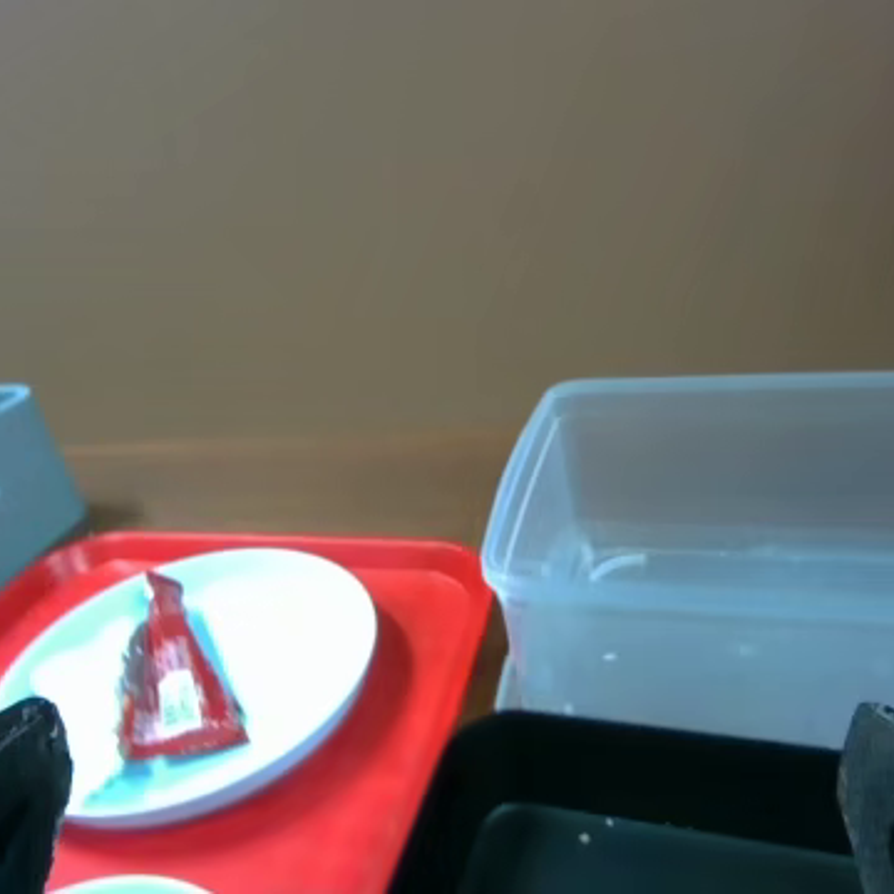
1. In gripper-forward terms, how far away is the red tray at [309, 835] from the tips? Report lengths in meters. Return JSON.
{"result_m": 0.148}
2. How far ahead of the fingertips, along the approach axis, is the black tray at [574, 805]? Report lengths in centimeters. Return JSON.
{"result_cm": 14.9}
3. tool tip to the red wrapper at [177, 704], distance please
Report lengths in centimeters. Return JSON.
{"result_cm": 30.0}
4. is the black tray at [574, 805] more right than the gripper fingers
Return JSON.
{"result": true}
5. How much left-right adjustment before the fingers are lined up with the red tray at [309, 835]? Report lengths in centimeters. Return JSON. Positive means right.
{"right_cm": -5.7}
